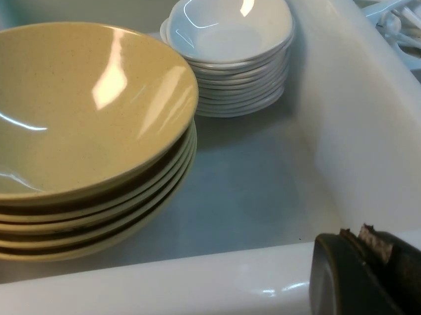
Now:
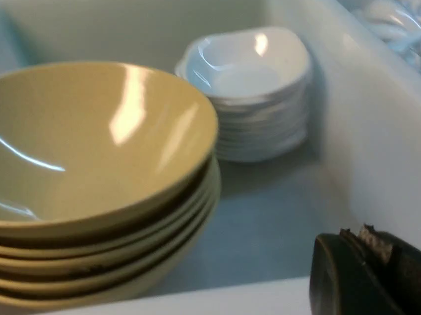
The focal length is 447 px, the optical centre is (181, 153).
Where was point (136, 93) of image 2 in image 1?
[121, 56]
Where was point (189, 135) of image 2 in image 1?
[170, 101]
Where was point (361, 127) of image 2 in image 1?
[337, 94]
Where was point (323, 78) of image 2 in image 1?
[304, 40]
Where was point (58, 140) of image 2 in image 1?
[42, 101]
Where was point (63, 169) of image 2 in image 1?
[46, 130]
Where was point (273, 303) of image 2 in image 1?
[239, 271]
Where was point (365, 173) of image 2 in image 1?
[338, 138]
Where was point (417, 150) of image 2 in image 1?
[385, 122]
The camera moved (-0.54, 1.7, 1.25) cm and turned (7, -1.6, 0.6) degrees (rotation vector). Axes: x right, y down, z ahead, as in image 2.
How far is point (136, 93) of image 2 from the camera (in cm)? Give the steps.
Same point in image 1: (121, 56)
Lens distortion: small
Without the rotation = (121, 56) rotated by (-7, 1.6, -0.6) degrees = (134, 113)
Parallax in y = 113 - 93 = 20 px
Pixels from centre = 113 - 153 = -40 px
Depth = (focal length * move down - pixels from centre * move ahead) / parallax = (447 * 1.7 - (-40) * 1.25) / 20 = (759.9 - (-50)) / 20 = 809.9 / 20 = 40.5 cm
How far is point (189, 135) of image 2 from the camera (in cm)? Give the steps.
Same point in image 1: (170, 101)
Lens distortion: small
Without the rotation = (170, 101) rotated by (-7, 1.6, -0.6) degrees = (182, 156)
Parallax in y = 156 - 135 = 21 px
Pixels from centre = 156 - 153 = 3 px
Depth = (focal length * move down - pixels from centre * move ahead) / parallax = (447 * 1.7 - 3 * 1.25) / 21 = (759.9 - 3.75) / 21 = 756.15 / 21 = 36.0 cm
